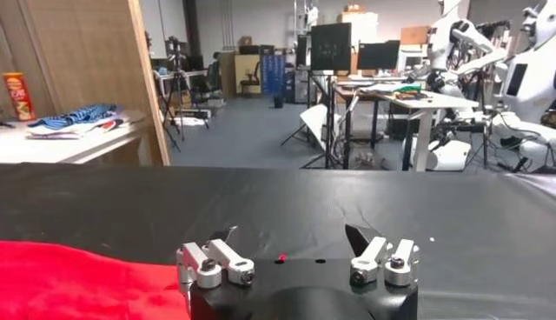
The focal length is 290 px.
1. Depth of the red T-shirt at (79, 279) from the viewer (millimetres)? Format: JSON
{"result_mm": 317}
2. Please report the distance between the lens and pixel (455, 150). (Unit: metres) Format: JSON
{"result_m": 2.490}
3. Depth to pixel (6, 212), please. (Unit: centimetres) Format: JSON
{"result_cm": 49.8}
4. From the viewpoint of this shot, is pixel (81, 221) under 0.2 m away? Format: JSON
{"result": false}
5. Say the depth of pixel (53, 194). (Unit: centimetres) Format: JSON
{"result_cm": 56.0}
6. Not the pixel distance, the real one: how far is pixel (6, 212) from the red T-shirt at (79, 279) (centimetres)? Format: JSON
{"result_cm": 31.6}
